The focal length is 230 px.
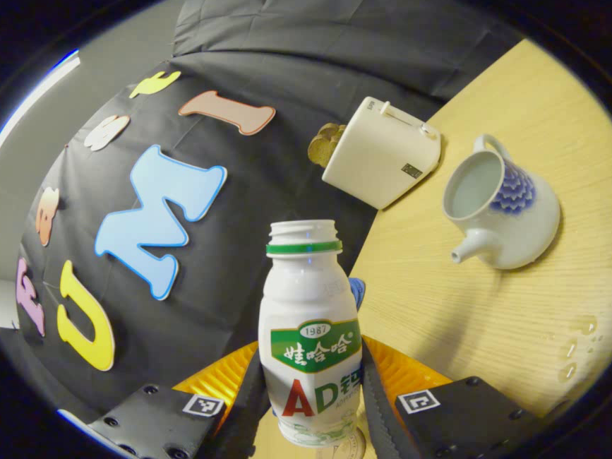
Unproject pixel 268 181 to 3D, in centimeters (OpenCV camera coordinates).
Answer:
(-9.1, -13.5, 53.6)

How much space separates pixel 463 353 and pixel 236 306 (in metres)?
0.468

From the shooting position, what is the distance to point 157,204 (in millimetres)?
481

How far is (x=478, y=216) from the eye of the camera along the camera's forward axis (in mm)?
99

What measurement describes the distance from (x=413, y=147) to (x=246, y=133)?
0.431 m

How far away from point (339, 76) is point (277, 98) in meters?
0.266

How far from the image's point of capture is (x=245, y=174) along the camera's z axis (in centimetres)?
52.8

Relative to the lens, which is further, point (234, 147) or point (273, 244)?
point (234, 147)

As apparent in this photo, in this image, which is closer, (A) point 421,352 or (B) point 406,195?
(A) point 421,352

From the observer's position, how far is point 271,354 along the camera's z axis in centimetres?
9.4

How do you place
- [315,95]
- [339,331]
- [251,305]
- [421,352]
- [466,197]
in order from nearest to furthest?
1. [339,331]
2. [466,197]
3. [421,352]
4. [251,305]
5. [315,95]

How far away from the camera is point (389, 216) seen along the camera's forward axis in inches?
18.46

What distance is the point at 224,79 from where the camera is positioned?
0.580m

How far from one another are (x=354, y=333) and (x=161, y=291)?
52.6cm

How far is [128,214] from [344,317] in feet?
2.028

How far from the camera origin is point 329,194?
55.6 cm

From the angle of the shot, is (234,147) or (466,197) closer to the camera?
(466,197)

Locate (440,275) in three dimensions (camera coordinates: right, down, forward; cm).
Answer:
(14.3, 5.3, 20.4)

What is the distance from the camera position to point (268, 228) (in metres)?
0.517

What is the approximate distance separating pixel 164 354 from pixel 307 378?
581 millimetres

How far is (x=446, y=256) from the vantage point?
0.690 feet

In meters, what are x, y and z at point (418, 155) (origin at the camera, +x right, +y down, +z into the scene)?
(0.178, -0.136, 0.312)

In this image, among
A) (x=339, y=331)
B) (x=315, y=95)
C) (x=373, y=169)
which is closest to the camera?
(x=339, y=331)
